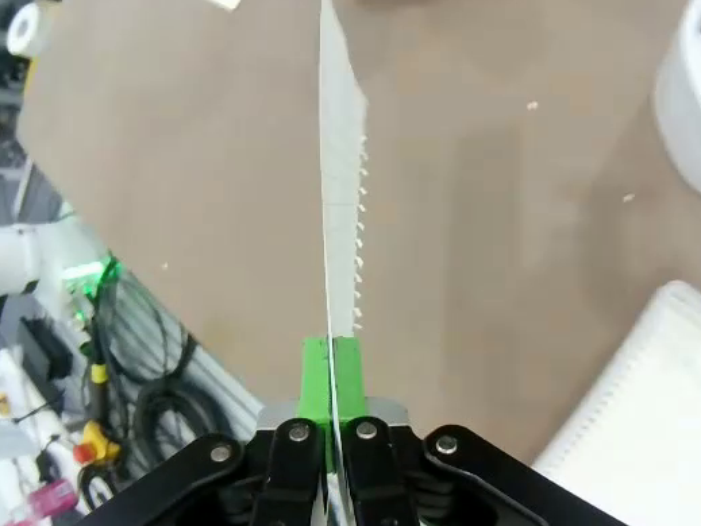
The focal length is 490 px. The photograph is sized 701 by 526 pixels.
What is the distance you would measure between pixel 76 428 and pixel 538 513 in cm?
102.4

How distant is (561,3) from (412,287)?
276 mm

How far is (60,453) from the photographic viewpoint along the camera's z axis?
0.866m

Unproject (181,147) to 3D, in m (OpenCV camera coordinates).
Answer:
(-0.193, -0.130, 0.525)

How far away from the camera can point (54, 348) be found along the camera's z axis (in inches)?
34.55

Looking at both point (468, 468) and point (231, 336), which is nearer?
point (468, 468)

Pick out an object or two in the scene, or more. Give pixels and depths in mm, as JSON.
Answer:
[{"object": "round white tub", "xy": [700, 126], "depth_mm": 219}]

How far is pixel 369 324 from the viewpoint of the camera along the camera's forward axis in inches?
17.30

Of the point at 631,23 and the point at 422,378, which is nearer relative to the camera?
the point at 631,23

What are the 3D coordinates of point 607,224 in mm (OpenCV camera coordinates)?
(198, -30, 343)

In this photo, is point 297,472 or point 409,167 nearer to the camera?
point 297,472

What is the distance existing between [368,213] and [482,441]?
34.2 centimetres

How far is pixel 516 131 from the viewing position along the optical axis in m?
0.368

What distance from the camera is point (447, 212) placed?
0.399 m

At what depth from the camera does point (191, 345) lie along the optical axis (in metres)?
0.732

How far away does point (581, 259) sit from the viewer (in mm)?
354

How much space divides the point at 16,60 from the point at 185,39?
2136 mm

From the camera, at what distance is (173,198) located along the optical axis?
0.536m
